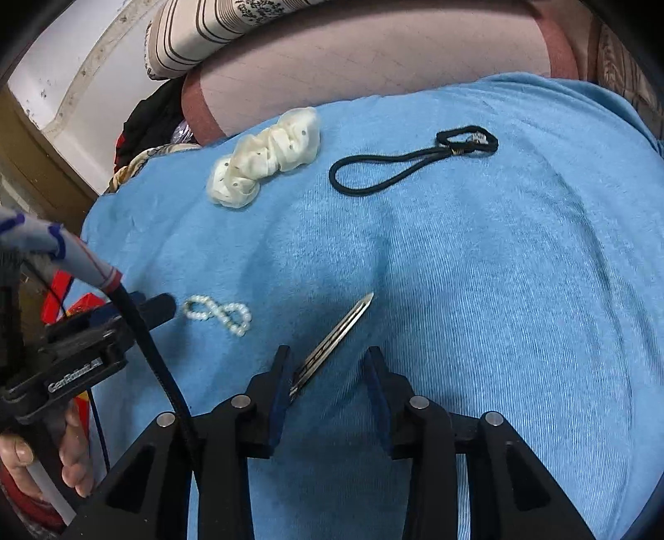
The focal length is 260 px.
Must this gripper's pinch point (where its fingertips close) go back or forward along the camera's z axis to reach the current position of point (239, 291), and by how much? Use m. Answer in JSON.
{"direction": "forward", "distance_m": 0.040}

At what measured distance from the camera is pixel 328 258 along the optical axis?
0.509 feet

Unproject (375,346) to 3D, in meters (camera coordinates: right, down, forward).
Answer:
(0.022, 0.029, 0.116)

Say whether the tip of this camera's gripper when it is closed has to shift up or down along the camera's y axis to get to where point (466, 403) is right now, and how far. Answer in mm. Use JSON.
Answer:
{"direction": "down", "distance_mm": 18}

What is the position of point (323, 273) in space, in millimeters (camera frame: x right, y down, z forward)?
(-3, -7, 151)

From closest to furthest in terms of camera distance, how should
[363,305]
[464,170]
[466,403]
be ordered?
1. [466,403]
2. [363,305]
3. [464,170]

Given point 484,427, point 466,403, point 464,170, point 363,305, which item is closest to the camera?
point 484,427

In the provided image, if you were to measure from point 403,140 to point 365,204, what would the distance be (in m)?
0.09

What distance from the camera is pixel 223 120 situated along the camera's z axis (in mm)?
372

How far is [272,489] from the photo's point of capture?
9.9 cm

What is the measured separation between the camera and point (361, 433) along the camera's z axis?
10.4 centimetres

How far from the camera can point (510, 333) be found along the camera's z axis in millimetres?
101

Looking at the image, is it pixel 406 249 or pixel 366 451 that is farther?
pixel 406 249

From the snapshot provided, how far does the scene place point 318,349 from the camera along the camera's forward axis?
0.429ft

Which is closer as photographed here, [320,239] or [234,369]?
[234,369]

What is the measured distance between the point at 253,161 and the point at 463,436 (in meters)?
0.24

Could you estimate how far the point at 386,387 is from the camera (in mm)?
89

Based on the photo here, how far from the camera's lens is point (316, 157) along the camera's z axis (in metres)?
0.21

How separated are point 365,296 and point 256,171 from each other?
155mm

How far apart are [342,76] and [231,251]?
0.33 metres

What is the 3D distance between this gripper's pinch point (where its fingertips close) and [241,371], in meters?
0.06

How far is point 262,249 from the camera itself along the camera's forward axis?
179 mm

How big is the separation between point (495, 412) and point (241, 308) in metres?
0.15

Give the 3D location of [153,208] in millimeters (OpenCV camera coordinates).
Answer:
(-275, -121, 318)

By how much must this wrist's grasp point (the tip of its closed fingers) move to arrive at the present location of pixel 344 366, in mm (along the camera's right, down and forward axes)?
(7, 4, -6)

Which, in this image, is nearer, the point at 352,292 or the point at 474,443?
the point at 474,443
